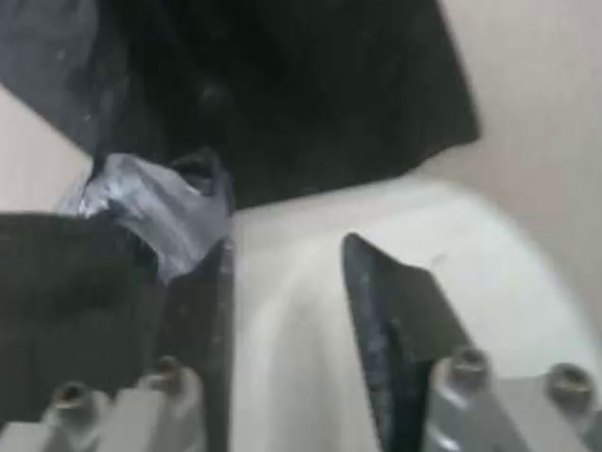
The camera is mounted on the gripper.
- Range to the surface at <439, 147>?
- 357 millimeters.
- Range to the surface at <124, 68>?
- 274 millimeters.
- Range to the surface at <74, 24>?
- 254 millimeters.
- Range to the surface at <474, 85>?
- 329 millimeters.
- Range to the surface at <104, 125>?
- 273 millimeters.
